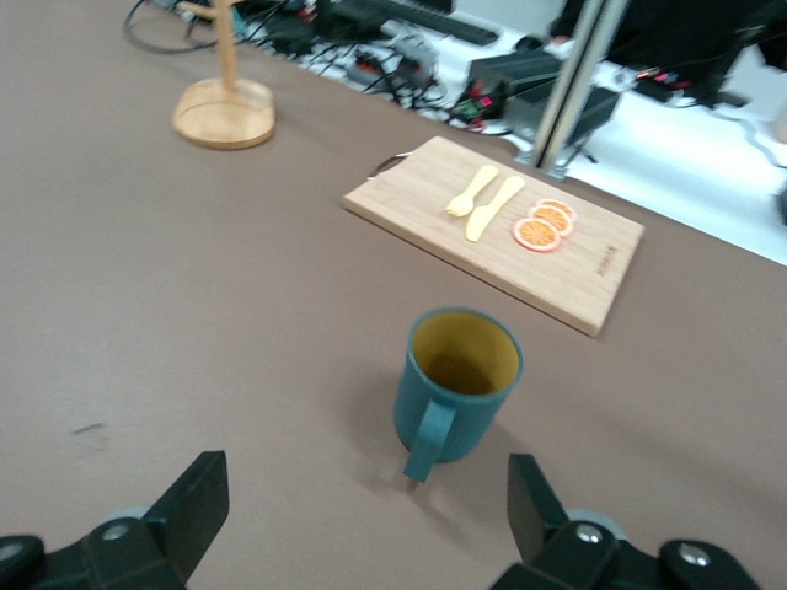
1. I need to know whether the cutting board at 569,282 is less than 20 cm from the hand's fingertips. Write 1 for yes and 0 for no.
0
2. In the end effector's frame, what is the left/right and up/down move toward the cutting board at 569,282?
right by 20.3 cm, up by 5.1 cm
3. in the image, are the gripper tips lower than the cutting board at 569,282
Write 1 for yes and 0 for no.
1
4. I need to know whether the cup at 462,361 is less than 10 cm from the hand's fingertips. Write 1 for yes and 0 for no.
0
